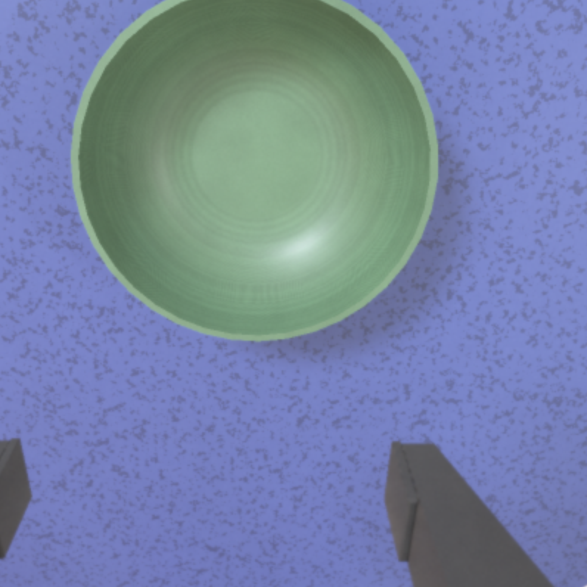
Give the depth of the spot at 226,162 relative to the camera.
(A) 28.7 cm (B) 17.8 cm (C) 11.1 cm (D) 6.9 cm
A
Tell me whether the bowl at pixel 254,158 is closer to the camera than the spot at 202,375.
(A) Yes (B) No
A
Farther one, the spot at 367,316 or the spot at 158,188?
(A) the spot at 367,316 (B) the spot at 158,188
A
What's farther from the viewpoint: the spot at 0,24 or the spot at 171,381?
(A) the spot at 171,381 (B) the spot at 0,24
A
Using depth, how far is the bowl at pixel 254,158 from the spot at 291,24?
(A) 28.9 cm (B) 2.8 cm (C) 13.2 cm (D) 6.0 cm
D
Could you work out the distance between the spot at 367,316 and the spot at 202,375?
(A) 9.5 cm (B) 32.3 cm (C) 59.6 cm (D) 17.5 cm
A
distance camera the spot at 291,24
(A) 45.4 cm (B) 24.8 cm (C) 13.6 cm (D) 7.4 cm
B
